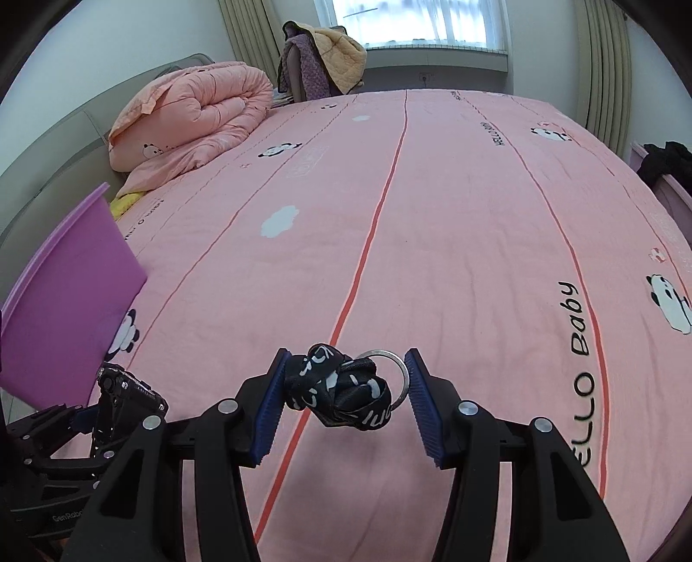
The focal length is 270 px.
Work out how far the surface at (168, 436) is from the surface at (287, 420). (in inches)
5.2 in
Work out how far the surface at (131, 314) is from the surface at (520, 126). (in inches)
39.0 in
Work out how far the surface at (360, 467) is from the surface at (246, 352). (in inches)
5.6 in
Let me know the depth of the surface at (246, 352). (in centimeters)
22.9 cm
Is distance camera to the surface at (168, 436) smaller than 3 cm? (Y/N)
N
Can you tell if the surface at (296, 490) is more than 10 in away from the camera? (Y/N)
N
